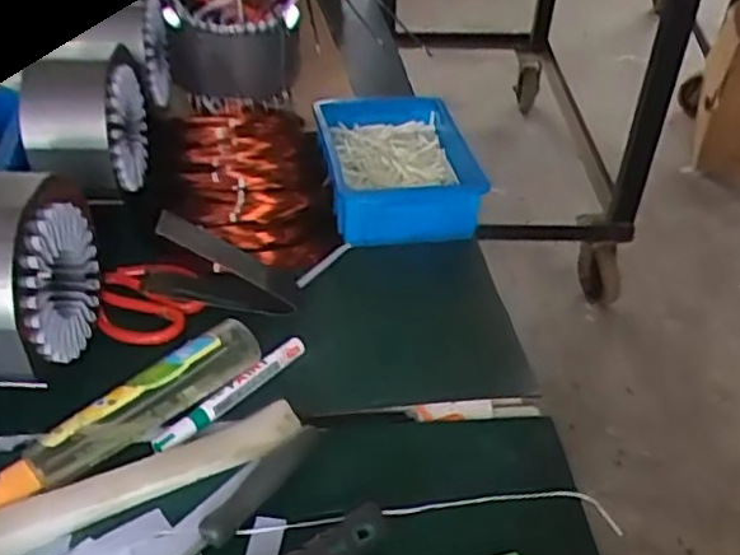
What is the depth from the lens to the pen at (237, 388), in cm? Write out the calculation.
Edge pixels: (154, 451), (303, 342)
True size parallel to the image plane ≈ 13.6 cm
Apparent size = √((303 − 154)² + (451 − 342)²) = 185 px
Focal length ≈ 770 px
Distance = focal length × true size / apparent size = 770 × 13.6 / 185 = 56.6 cm
